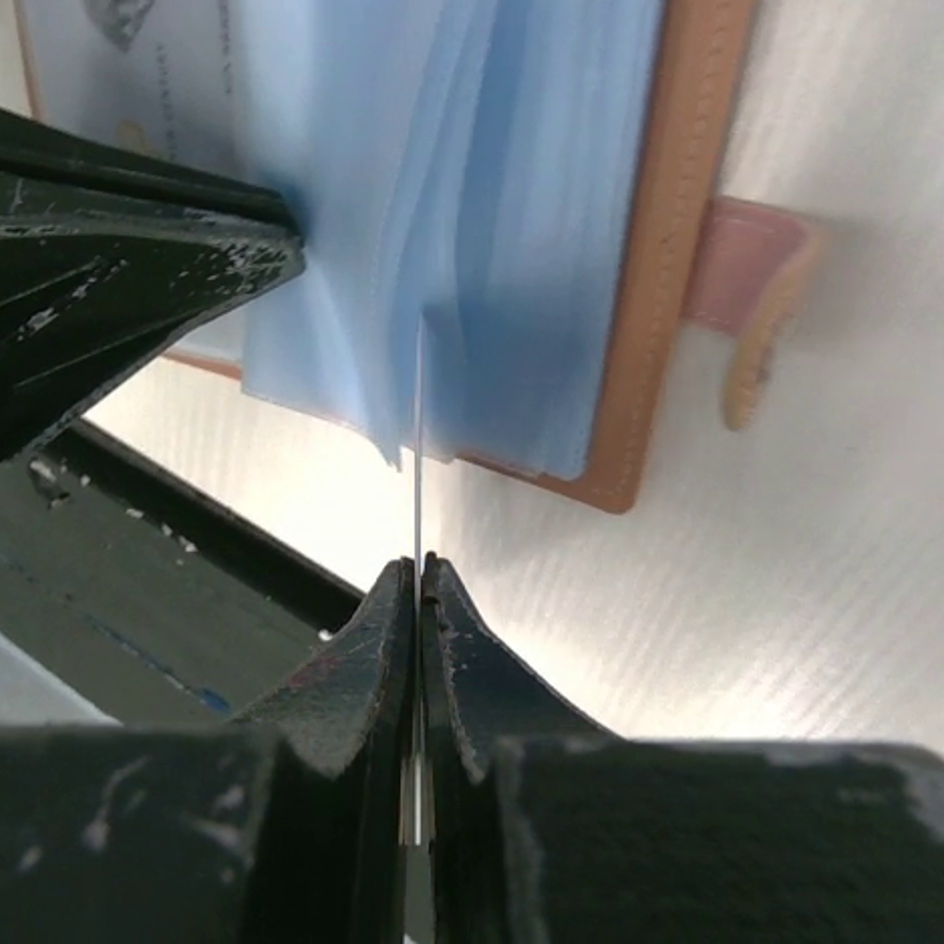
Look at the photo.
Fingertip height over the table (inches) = 1.3
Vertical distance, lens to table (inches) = 5.3
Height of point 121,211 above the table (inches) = 1.6
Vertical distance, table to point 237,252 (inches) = 0.9
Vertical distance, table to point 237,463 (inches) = 0.0
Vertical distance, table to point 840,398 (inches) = 0.0
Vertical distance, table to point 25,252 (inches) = 2.2
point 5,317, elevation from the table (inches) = 2.2
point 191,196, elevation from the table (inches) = 1.0
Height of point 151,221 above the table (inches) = 1.5
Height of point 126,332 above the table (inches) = 1.4
